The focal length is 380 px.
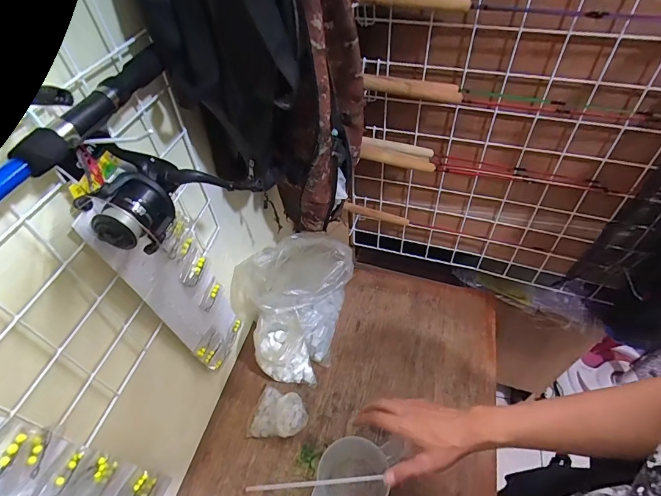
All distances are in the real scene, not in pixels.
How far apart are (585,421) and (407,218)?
502 mm

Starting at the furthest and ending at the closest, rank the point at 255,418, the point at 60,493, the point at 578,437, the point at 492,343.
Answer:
the point at 492,343
the point at 255,418
the point at 578,437
the point at 60,493

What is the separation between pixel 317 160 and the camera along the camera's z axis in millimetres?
553

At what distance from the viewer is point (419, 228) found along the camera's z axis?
2.758 ft

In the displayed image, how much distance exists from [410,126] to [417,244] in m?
0.301

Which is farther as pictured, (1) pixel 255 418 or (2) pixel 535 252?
(2) pixel 535 252

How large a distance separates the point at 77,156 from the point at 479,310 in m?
0.744

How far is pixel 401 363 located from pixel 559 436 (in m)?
0.338

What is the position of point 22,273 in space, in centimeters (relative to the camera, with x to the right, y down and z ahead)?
(-25.6, 2.1, 31.6)

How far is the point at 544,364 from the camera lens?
1.083 m

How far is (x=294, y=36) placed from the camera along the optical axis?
367 mm

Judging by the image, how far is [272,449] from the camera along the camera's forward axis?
2.174 ft

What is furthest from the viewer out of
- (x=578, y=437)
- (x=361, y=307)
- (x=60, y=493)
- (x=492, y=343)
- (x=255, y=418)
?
(x=361, y=307)

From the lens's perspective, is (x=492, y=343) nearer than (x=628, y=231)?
No

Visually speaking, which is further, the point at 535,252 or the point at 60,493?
the point at 535,252

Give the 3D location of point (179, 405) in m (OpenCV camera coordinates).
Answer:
(-0.247, 0.259, 0.624)

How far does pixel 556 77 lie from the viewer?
531mm

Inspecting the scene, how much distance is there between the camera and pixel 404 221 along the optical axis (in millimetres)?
816

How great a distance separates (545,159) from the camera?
0.628 m

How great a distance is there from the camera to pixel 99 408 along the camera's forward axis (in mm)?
424

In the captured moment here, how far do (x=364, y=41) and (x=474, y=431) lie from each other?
598mm

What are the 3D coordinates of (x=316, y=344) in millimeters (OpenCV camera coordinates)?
(-28, 189, 749)

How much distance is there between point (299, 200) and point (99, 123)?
1.214 ft
